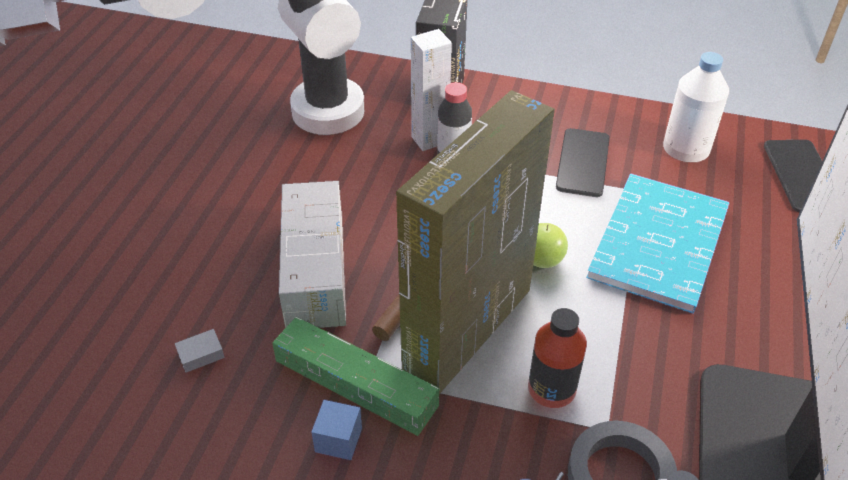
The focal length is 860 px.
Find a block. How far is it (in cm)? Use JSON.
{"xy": [199, 350], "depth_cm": 102.0}
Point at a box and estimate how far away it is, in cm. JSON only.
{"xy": [357, 375], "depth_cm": 97.1}
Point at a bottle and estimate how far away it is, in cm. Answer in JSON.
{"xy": [697, 111], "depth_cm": 121.6}
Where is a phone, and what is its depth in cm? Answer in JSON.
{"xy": [794, 167], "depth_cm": 126.2}
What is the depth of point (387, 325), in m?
1.036
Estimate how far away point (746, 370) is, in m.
1.010
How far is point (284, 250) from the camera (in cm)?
105.9
